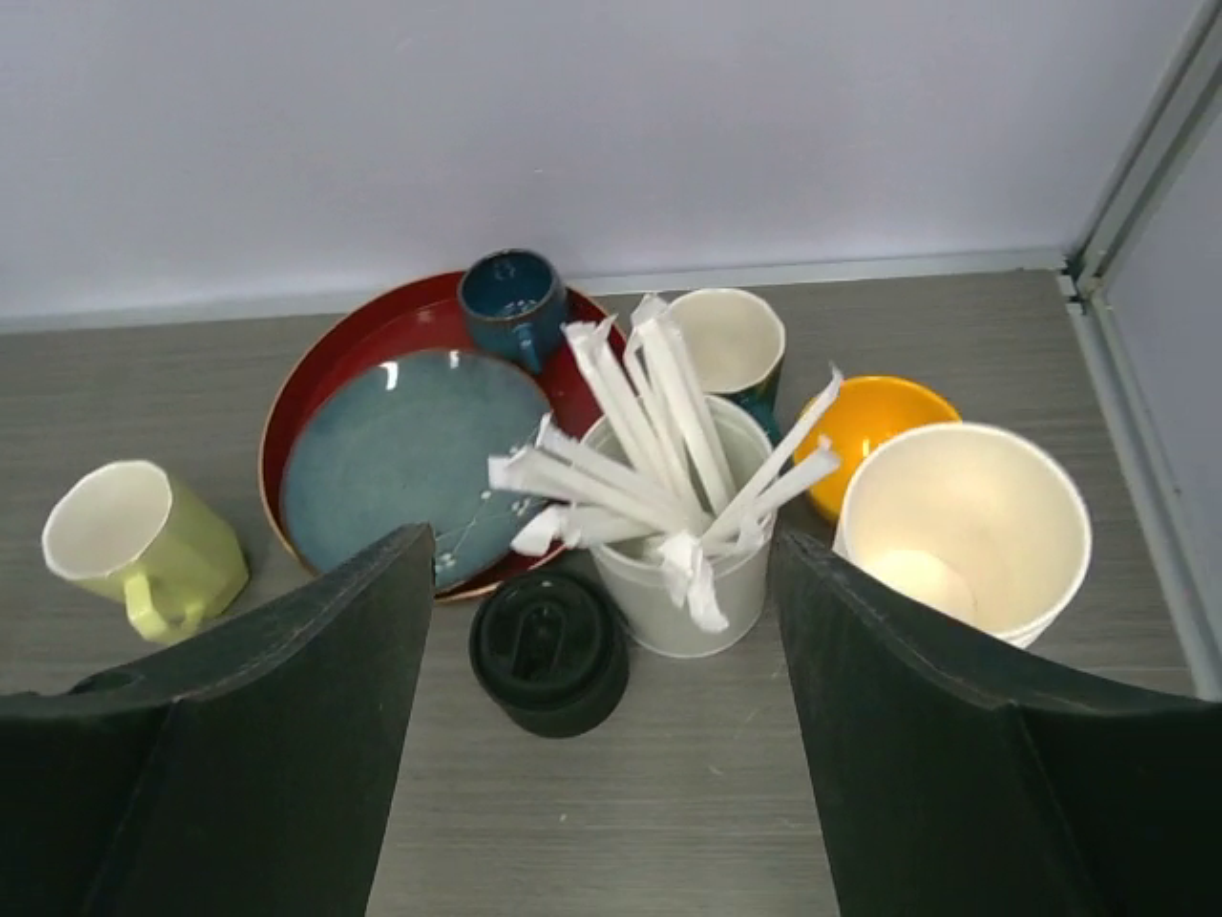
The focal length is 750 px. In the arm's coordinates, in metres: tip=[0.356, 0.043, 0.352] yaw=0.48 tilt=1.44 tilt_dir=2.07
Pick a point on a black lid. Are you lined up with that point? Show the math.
Black lid: at (548, 650)
Where the gripper would land if lowered straight down: (692, 798)
Error right in the picture: about -0.074 m
Error up in the picture: about 0.069 m
Picture right, in the arm's axes = (cos(yaw), sin(yaw)) = (cos(0.48), sin(0.48)) = (0.887, 0.462)
Picture up, in the arm's axes = (-sin(yaw), cos(yaw)) = (-0.462, 0.887)
Move = error right * picture right + error up * picture up = -0.074 * (0.887, 0.462) + 0.069 * (-0.462, 0.887) = (-0.098, 0.027) m
Target = tip + move = (0.356, 0.043) + (-0.098, 0.027) = (0.258, 0.070) m
Length of the move = sqrt((-0.098)^2 + 0.027^2) = 0.102 m
Lined up (within 0.02 m)? 0.102 >= 0.02, so no
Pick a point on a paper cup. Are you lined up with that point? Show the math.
Paper cup: at (961, 514)
Where the gripper would land if lowered straight down: (692, 798)
Error right in the picture: about 0.133 m
Error up in the picture: about 0.090 m
Picture right, in the arm's axes = (cos(yaw), sin(yaw)) = (cos(0.48), sin(0.48)) = (0.887, 0.462)
Picture up, in the arm's axes = (-sin(yaw), cos(yaw)) = (-0.462, 0.887)
Move = error right * picture right + error up * picture up = 0.133 * (0.887, 0.462) + 0.090 * (-0.462, 0.887) = (0.076, 0.141) m
Target = tip + move = (0.356, 0.043) + (0.076, 0.141) = (0.432, 0.184) m
Length of the move = sqrt(0.076^2 + 0.141^2) = 0.160 m
Lined up (within 0.02 m)? 0.160 >= 0.02, so no
